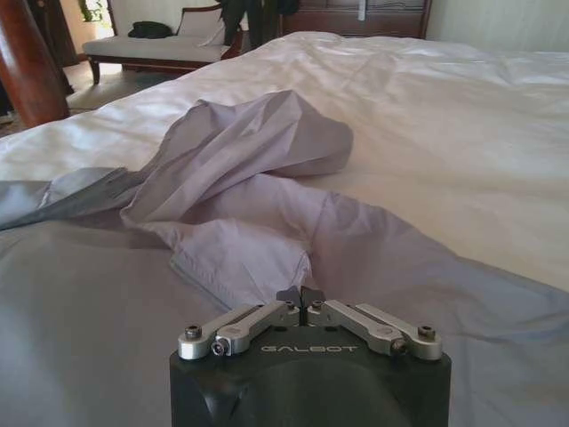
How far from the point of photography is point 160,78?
3.67m

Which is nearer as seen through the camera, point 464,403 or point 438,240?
point 464,403

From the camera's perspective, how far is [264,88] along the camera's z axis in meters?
0.69

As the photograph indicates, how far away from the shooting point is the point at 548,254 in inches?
11.22

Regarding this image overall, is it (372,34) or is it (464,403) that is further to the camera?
(372,34)

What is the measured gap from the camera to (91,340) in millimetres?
187

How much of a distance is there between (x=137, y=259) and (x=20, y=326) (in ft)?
0.24

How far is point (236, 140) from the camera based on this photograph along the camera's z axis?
33.8cm

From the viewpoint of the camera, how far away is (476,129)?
1.710ft

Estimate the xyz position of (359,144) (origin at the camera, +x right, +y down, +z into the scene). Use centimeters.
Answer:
(11.1, -10.0, 48.8)

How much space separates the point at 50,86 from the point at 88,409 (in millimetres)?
741

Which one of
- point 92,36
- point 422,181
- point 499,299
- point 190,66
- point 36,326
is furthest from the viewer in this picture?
point 92,36

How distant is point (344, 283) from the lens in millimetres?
249

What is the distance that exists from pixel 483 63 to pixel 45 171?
109.0cm

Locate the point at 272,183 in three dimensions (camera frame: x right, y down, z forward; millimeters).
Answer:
(-7, -28, 306)

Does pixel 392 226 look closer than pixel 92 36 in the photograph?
Yes

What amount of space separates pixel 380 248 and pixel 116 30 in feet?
15.41

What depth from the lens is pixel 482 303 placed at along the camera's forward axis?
24.5 cm

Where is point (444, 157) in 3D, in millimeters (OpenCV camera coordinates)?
(217, -76, 458)

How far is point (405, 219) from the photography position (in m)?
0.33

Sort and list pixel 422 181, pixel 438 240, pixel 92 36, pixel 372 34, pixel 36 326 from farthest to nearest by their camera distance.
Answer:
pixel 92 36
pixel 372 34
pixel 422 181
pixel 438 240
pixel 36 326

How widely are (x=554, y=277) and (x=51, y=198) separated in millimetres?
404

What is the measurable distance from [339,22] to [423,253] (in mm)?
2928
